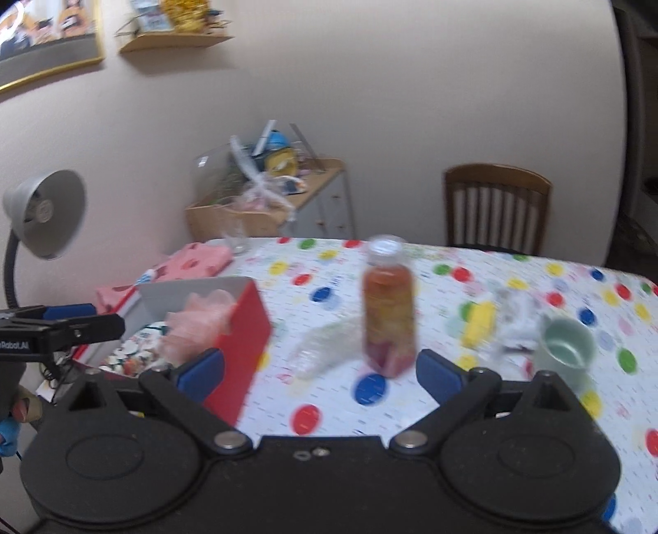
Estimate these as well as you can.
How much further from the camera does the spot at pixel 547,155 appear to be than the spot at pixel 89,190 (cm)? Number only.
29.3

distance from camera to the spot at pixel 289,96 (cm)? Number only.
118.0

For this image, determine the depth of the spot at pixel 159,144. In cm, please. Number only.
80.6

